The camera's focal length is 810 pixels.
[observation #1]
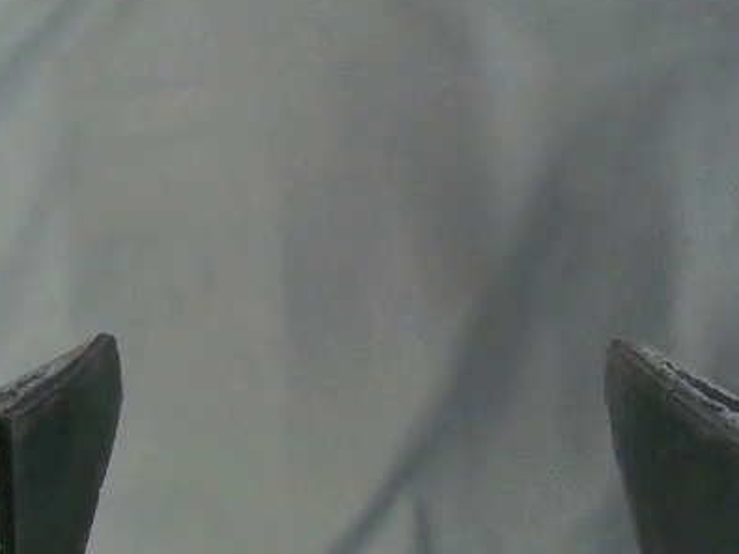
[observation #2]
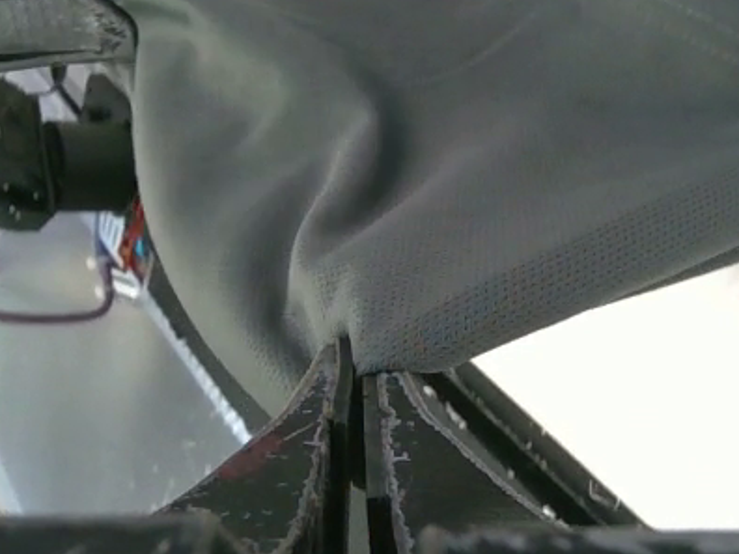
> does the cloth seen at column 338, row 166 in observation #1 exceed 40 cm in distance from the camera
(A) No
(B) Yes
(A)
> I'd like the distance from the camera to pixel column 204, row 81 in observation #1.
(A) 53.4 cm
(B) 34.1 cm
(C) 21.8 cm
(C)
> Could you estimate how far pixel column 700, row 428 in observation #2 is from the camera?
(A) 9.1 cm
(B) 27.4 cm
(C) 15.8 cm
(B)
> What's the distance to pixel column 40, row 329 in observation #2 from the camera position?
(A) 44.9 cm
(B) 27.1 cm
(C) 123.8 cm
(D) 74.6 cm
(D)
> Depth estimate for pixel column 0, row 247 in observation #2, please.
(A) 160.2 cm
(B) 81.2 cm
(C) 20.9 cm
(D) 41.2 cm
(B)
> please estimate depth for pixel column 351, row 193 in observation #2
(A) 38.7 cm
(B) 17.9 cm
(B)
